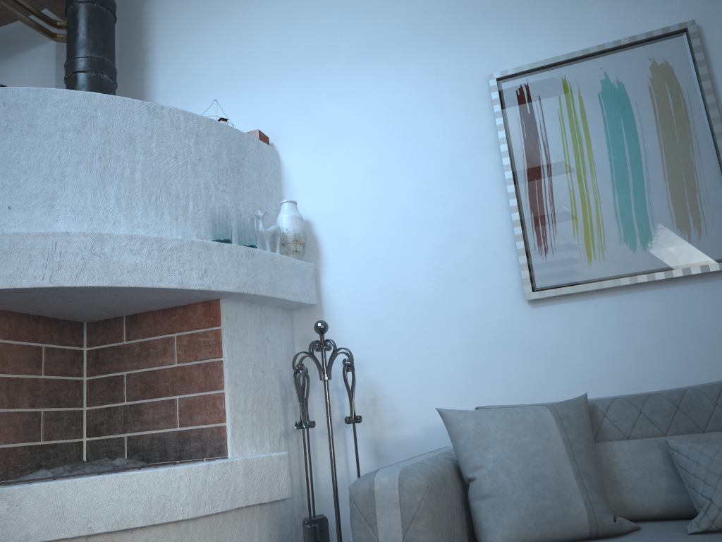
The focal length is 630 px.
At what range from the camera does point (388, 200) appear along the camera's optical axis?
331 cm

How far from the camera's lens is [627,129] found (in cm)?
293

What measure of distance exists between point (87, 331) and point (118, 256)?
2.56 ft

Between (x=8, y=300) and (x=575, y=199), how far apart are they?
8.27 ft

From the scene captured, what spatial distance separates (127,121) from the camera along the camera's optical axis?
285 cm

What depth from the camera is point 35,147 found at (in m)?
2.66

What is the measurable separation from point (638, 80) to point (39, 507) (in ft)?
10.1

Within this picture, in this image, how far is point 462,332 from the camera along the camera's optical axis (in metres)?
3.05

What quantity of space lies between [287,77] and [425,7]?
88 cm

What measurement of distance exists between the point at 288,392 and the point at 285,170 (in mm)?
1249

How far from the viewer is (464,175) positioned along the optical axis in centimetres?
320

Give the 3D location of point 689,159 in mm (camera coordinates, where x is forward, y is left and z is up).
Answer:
(2816, -1481, 503)

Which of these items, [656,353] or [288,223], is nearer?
[656,353]

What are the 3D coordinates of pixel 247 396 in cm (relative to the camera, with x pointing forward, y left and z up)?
(289, 53, -58)

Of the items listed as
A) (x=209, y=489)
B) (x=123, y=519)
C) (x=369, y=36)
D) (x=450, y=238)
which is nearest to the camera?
(x=123, y=519)

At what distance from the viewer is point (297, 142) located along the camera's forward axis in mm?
3569

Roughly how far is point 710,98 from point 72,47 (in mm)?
3384

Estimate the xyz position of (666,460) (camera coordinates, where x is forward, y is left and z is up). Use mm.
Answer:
(2045, -1000, -619)

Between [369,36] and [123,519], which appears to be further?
[369,36]

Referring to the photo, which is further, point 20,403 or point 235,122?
point 235,122

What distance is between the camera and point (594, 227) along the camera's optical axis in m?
2.90

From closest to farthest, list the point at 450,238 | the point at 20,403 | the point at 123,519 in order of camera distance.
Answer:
the point at 123,519 → the point at 20,403 → the point at 450,238

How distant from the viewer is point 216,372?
2.83 m
